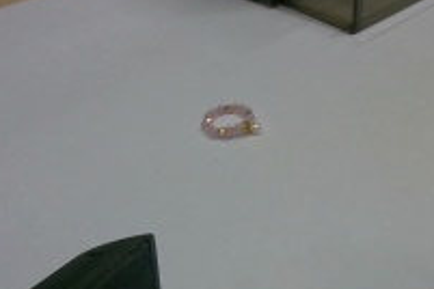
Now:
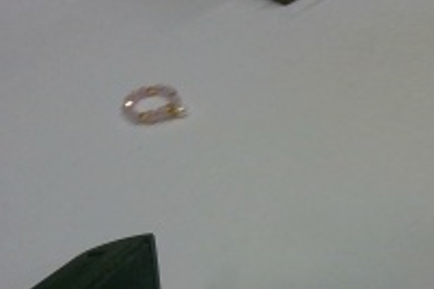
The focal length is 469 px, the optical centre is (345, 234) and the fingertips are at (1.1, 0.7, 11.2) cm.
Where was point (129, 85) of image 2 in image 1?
[209, 103]
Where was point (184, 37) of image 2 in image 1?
[259, 61]
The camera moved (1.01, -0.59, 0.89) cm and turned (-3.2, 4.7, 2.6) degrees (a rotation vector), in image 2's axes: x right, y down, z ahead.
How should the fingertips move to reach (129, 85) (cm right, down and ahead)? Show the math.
In image 1: (209, 103)
Lens distortion: small
With the camera's turn undone = (209, 103) rotated by (3.2, -4.7, -2.6) degrees = (157, 78)
Disparity in x = 157 - 129 = 28 px
Pixels from centre = 157 - 345 = -188 px
Depth = (focal length · move right - pixels from centre · move ahead) / disparity = (469 · 1.01 - (-188) · 0.89) / 28 = (473.69 - (-167.32)) / 28 = 641.01 / 28 = 22.9 cm
Right of the camera = (x - centre x) · depth / focal length = (129 - 345) · 22.9 / 469 = -10.5 cm
Down from the camera = (y - centre y) · depth / focal length = (85 - 234) · 22.9 / 469 = -7.3 cm
From the fingertips = (right, down, depth) - fingertips = (-10.5, -7.3, 22.9) - (1.1, 0.7, 11.2) = (-11.6, -8.0, 11.7) cm
Between the fingers? no
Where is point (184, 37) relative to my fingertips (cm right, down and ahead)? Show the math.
In image 1: (259, 61)
Lens distortion: small
With the camera's turn undone = (259, 61) rotated by (3.2, -4.7, -2.6) degrees = (207, 32)
Disparity in x = 207 - 184 = 23 px
Pixels from centre = 207 - 345 = -138 px
Depth = (focal length · move right - pixels from centre · move ahead) / disparity = (469 · 1.01 - (-138) · 0.89) / 23 = (473.69 - (-122.82)) / 23 = 596.51 / 23 = 25.9 cm
Right of the camera = (x - centre x) · depth / focal length = (184 - 345) · 25.9 / 469 = -8.9 cm
Down from the camera = (y - centre y) · depth / focal length = (37 - 234) · 25.9 / 469 = -10.9 cm
From the fingertips = (right, down, depth) - fingertips = (-8.9, -10.9, 25.9) - (1.1, 0.7, 11.2) = (-10.0, -11.6, 14.7) cm
Between the fingers? no
